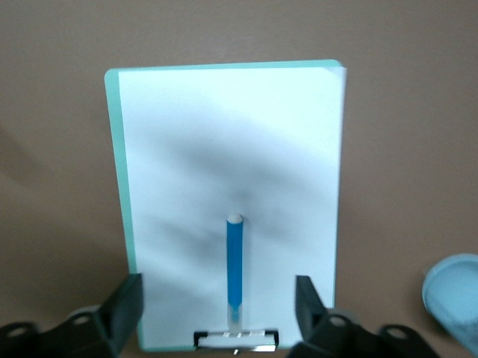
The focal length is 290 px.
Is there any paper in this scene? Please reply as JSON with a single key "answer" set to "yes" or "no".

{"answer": "yes"}

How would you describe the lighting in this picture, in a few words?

Dim, with soft shadows

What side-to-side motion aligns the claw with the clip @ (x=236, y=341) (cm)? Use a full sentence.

With respect to the gripper tips, the lateral displacement of the clip @ (x=236, y=341) is 0.7 centimeters right.

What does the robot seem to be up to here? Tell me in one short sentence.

It seems to be reaching for or placing a blue marker on a clipboard.

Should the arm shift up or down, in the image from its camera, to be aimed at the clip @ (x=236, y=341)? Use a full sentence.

In the camera picture, the vertical way to aim at the clip @ (x=236, y=341) is down.

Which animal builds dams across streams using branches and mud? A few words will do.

The beaver

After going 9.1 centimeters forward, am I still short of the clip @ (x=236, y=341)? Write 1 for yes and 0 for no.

1

